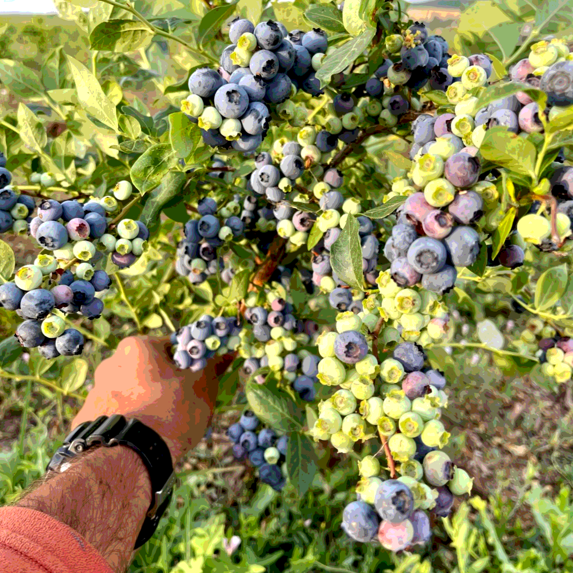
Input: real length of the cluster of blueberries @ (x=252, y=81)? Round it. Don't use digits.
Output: seven centimetres
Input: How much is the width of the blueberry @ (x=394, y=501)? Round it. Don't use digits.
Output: two centimetres
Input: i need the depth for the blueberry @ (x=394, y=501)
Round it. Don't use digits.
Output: twenty-five centimetres
